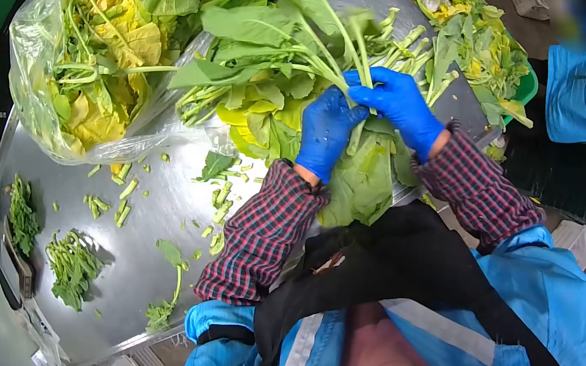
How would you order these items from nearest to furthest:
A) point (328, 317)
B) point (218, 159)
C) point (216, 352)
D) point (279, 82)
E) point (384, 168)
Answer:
point (328, 317), point (216, 352), point (279, 82), point (384, 168), point (218, 159)

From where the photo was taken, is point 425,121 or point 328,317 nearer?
point 328,317

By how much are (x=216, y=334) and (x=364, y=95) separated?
1.061ft

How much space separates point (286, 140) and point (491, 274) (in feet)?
1.218

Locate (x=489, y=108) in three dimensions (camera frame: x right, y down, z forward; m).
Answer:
(0.477, -0.183, 0.489)

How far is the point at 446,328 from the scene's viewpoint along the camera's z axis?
13.3 centimetres

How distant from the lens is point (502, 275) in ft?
0.603

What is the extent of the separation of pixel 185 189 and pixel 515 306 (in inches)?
23.95

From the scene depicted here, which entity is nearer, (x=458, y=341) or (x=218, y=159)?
(x=458, y=341)

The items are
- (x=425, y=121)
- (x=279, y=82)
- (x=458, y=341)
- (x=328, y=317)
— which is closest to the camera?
(x=458, y=341)

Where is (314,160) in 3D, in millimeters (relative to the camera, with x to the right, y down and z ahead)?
(27, -27, 319)

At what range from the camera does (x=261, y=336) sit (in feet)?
0.698

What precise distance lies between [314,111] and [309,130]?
0.95 inches

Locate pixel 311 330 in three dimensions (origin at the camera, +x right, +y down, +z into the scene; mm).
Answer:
(11, 114, 180)

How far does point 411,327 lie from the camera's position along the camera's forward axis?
0.150m

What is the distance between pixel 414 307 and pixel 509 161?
1.633 m

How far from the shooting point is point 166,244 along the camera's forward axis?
1.916 ft

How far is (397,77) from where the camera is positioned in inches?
11.30

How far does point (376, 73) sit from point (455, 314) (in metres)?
0.285

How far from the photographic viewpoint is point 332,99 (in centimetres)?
31.7

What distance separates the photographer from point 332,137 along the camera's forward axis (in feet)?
1.028

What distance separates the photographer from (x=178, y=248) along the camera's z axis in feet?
1.912
